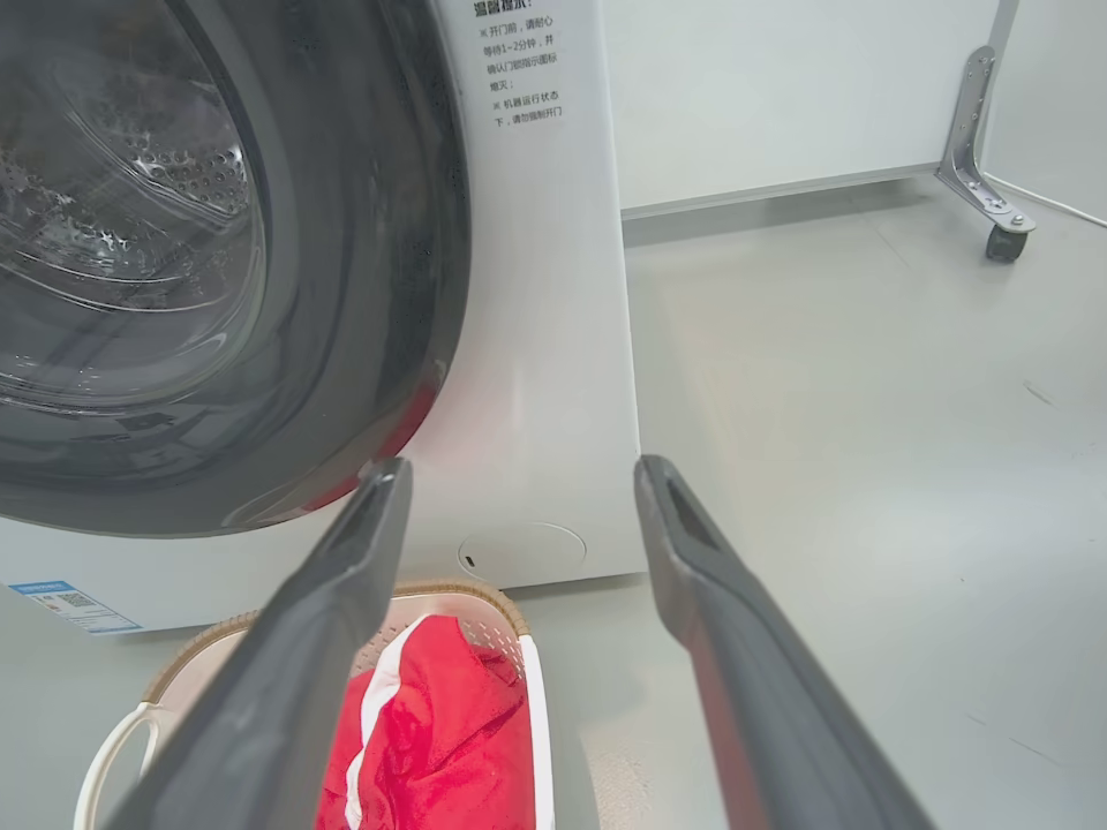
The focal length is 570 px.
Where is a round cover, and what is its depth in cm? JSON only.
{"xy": [521, 552], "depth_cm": 52.0}
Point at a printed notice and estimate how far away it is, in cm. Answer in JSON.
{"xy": [521, 58], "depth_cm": 24.7}
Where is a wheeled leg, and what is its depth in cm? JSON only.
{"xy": [1006, 221], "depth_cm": 77.3}
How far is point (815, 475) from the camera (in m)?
0.620
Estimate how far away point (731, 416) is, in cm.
70.9
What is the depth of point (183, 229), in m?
0.336
